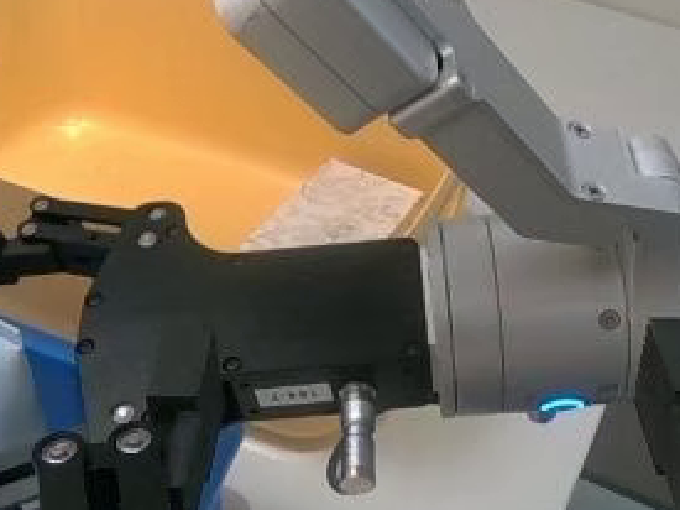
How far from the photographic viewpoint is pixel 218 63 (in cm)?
58.1

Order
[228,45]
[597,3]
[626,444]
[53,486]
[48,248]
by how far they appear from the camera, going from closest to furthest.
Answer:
[53,486]
[48,248]
[228,45]
[597,3]
[626,444]

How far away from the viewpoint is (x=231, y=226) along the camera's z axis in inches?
22.74

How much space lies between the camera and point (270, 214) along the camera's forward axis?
58.6 centimetres

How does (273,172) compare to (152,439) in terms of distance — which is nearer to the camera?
(152,439)

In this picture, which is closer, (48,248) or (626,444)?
(48,248)

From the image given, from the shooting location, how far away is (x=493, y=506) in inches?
17.70

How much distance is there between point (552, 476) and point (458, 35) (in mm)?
324

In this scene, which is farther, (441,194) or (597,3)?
(597,3)

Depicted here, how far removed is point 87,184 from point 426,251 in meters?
0.390

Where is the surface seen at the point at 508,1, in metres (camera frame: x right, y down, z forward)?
(0.152, -0.229, 0.868)

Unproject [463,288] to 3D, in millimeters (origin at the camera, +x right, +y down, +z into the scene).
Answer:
(31, 8, 240)

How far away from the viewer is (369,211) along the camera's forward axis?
0.545 m

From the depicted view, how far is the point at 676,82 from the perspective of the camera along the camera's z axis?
778mm

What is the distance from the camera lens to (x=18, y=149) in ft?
2.021

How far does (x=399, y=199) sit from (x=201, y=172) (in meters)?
0.135

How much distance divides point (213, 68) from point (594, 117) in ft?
0.990

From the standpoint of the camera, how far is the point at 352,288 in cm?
25.5

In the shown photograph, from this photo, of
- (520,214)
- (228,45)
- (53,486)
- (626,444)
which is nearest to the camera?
(53,486)

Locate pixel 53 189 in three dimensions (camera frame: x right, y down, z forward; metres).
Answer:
(-0.172, -0.040, 0.597)

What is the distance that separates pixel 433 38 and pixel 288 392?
0.105 meters

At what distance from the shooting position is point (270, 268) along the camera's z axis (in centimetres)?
26.1

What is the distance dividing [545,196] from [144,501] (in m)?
0.104
